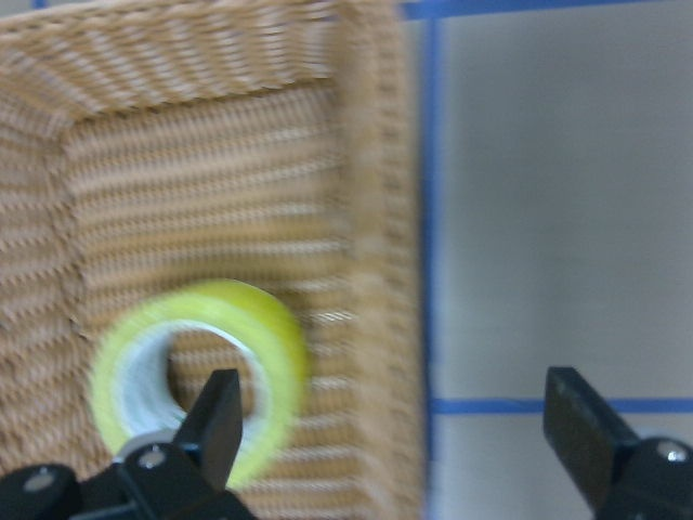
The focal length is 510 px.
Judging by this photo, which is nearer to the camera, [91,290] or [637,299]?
[637,299]

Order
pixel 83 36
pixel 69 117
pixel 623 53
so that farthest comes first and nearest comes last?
pixel 69 117, pixel 623 53, pixel 83 36

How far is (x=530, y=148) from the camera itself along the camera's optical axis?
0.968ft

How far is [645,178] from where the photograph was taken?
0.290 metres

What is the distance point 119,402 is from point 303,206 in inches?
5.84

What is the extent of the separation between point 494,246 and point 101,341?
0.256 meters

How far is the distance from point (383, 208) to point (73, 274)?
0.209 m

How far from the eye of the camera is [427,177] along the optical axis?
302 millimetres

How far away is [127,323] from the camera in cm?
26.8

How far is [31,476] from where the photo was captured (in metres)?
0.092

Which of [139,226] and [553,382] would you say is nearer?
[553,382]

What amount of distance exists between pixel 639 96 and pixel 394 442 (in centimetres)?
23.5

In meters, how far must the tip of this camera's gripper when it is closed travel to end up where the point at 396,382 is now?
0.102

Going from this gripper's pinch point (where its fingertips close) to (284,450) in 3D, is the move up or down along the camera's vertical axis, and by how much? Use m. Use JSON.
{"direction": "down", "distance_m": 0.083}

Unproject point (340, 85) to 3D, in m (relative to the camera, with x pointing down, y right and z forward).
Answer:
(-0.098, -0.008, 0.288)

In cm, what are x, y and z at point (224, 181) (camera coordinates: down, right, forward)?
(-4.6, -7.9, 30.7)

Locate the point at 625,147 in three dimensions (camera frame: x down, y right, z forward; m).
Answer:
(-0.063, 0.155, 0.290)

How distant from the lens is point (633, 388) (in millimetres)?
305

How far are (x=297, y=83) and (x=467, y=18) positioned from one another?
105 millimetres

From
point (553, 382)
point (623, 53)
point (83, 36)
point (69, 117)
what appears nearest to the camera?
point (553, 382)

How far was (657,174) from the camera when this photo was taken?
0.289 metres

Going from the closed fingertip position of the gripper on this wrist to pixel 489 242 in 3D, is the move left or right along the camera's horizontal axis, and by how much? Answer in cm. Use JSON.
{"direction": "right", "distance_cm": 6.9}

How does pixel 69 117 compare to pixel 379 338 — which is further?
pixel 69 117

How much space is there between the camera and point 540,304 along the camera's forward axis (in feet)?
0.999

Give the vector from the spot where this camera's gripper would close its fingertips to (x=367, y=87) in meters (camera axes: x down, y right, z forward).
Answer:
(-0.118, -0.006, 0.076)

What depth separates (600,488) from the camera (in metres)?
0.109

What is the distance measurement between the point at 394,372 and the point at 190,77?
0.194 meters
